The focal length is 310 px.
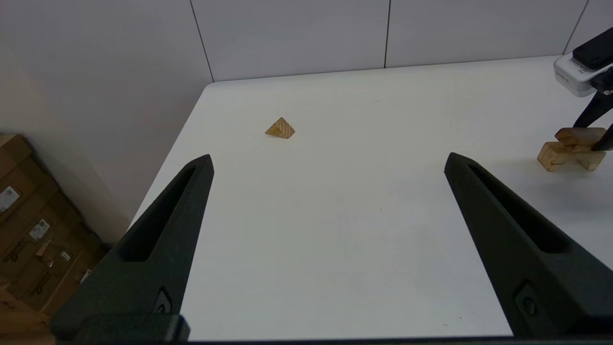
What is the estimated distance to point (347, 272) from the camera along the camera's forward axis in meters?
0.325

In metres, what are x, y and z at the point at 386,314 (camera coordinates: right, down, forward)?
(0.070, 0.129, 0.289)

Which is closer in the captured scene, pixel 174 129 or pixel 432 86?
pixel 432 86

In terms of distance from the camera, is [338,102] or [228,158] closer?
[228,158]

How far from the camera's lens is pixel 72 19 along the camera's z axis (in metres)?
0.635

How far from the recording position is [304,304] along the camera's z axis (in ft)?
0.988

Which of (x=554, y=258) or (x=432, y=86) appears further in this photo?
(x=432, y=86)

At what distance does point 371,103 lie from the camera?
0.593m

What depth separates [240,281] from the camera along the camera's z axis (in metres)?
0.324

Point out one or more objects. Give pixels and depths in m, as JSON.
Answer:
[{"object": "small tan wooden wedge", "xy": [280, 128], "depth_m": 0.528}]

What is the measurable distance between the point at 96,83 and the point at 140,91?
3.87 inches

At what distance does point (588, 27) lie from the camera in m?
0.671

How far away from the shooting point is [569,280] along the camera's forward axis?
0.067 m

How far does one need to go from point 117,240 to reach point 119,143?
0.571m

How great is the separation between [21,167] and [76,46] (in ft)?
1.532

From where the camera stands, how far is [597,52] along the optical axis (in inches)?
11.79

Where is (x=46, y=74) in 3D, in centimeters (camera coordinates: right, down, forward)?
(-61.4, -23.6, 70.9)

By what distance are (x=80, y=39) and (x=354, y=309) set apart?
2.546 ft
